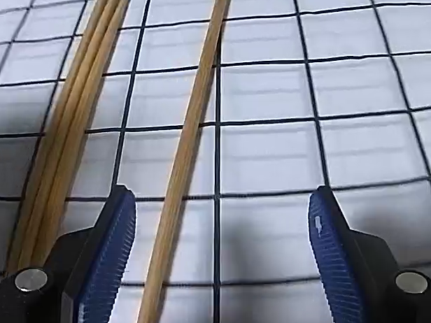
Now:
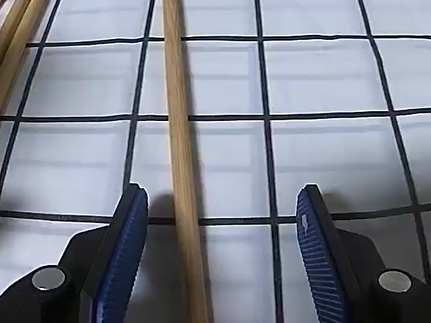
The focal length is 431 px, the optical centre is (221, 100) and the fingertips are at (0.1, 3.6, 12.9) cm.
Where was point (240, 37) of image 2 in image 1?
[285, 61]
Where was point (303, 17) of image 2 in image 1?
[336, 43]
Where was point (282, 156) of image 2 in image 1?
[326, 146]
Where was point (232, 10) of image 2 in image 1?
[278, 40]
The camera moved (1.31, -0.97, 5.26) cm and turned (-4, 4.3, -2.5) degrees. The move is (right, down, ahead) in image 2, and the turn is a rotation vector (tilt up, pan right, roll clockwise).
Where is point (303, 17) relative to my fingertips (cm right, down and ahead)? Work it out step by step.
Match in image 1: (336, 43)
Lens distortion: small
Corrected for the turn = (336, 43) rotated by (4, -4.3, 2.5) degrees = (306, 18)
Parallax in x = 306 - 303 = 3 px, too small to triangulate
Estimated depth ≈ 18.2 cm
Right of the camera = (x - centre x) × depth / focal length = (303 - 221) × 18.2 / 431 = 3.5 cm
Down from the camera = (y - centre y) × depth / focal length = (17 - 100) × 18.2 / 431 = -3.5 cm
Offset = (right, down, depth) - fingertips = (3.5, -3.5, 18.2) - (0.1, 3.6, 12.9) = (3.4, -7.1, 5.3) cm
Is that point where the fingertips would close? no
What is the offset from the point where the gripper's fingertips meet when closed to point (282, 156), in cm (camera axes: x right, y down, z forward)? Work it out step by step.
Match in image 1: (326, 146)
Lens distortion: small
Corrected for the turn = (326, 146) rotated by (4, -4.3, 2.5) degrees = (290, 119)
Parallax in y = 119 - 156 = -37 px
Pixels from centre = 119 - 100 = 19 px
Depth = (focal length × move down - pixels from centre × move ahead) / parallax = (431 × (-0.97) - 19 × 5.26) / (-37) = (-418.07 - 99.94) / (-37) = -518.01 / (-37) = 14.0 cm
Right of the camera = (x - centre x) × depth / focal length = (282 - 221) × 14.0 / 431 = 2.0 cm
Down from the camera = (y - centre y) × depth / focal length = (156 - 100) × 14.0 / 431 = 1.8 cm
Offset = (right, down, depth) - fingertips = (2.0, 1.8, 14.0) - (0.1, 3.6, 12.9) = (1.9, -1.8, 1.1) cm
Is that point where the fingertips would close? no
